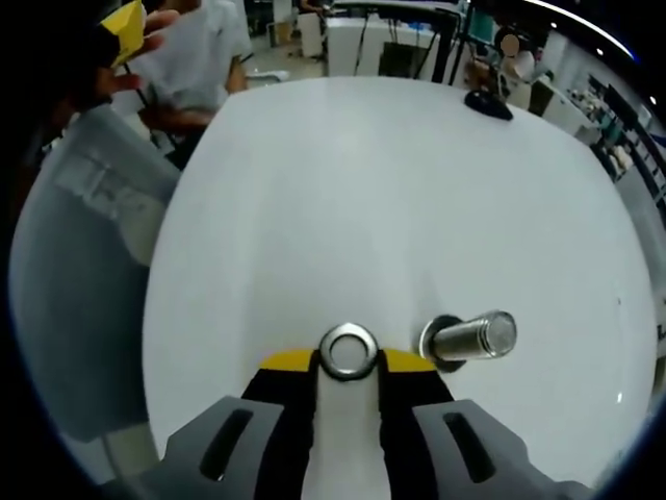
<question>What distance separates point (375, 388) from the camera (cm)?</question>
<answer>Looking through the camera, point (375, 388) is about 11.1 cm away.</answer>
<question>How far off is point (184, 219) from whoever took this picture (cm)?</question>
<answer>The depth of point (184, 219) is 16.7 cm.</answer>
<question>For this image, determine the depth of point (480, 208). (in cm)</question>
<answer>Looking through the camera, point (480, 208) is about 16.7 cm away.</answer>
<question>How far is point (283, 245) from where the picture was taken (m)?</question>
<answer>From the lens, point (283, 245) is about 0.153 m away.</answer>
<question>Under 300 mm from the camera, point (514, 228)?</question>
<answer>Yes</answer>
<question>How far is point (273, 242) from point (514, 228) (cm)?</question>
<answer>The Euclidean distance from point (273, 242) to point (514, 228) measures 21.1 cm.</answer>
